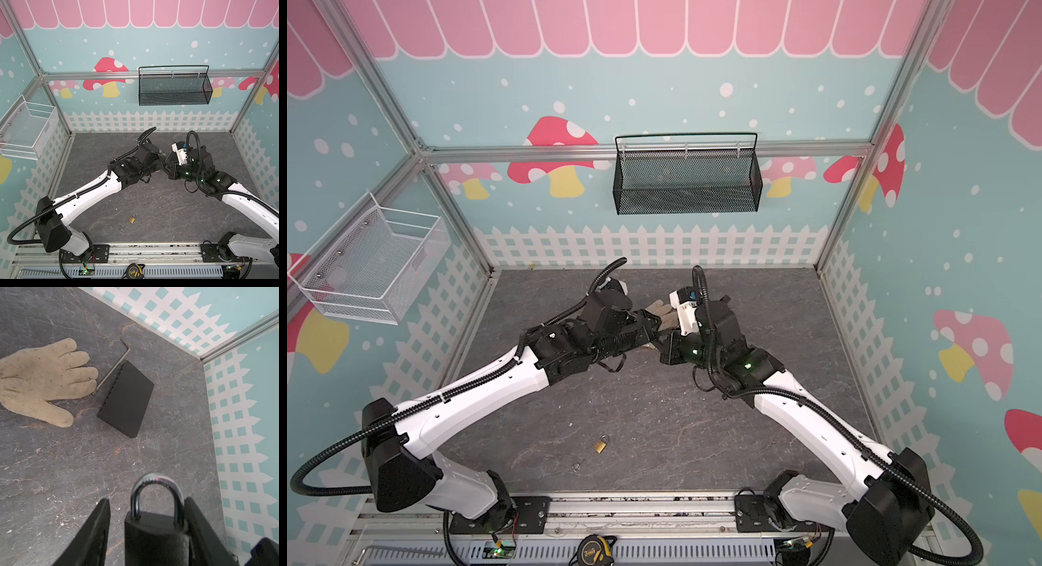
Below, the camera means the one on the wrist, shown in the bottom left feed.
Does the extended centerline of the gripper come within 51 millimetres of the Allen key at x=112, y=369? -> nope
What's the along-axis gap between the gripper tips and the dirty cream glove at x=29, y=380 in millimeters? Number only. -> 227
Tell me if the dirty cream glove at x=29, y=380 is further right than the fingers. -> nope
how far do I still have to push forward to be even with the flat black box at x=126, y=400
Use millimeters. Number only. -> 303
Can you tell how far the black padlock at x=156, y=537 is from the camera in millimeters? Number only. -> 74
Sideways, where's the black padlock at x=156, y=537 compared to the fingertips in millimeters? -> 6 to the right
